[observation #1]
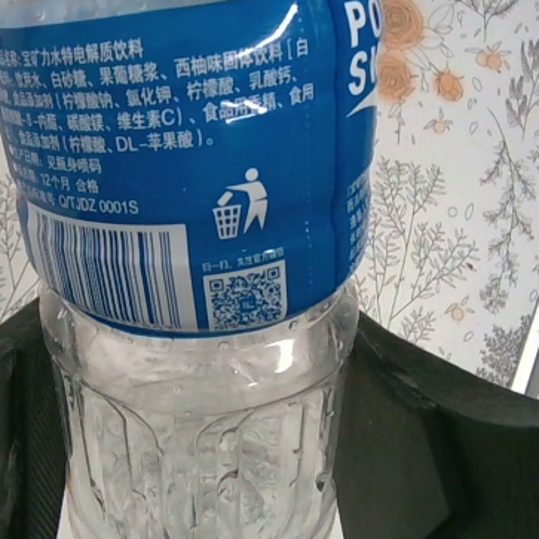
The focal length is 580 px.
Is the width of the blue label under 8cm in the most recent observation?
Yes.
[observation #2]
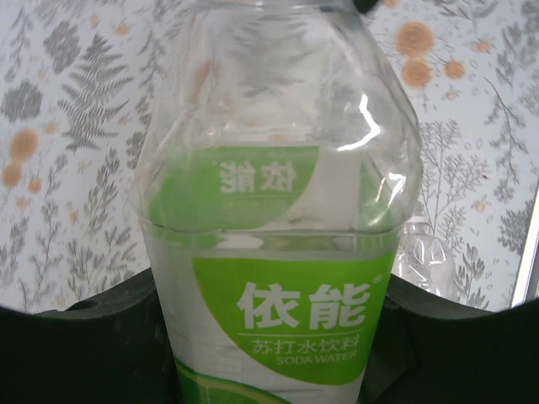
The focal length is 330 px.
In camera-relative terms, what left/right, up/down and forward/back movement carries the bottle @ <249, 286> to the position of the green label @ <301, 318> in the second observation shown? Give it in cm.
1.1cm right, then 0.8cm down, then 0.3cm forward.
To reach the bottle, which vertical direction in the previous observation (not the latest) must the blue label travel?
Up.
